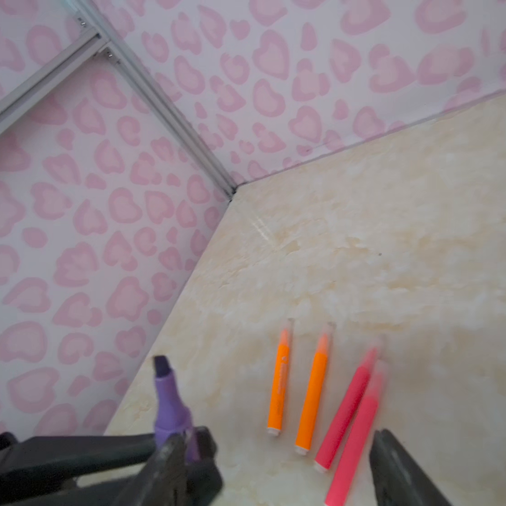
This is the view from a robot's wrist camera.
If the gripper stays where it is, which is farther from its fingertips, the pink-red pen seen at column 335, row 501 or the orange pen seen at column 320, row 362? orange pen
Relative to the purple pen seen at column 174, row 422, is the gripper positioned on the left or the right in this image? right
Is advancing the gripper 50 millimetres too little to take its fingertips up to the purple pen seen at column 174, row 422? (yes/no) No.
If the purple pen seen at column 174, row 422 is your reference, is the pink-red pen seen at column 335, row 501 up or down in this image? down
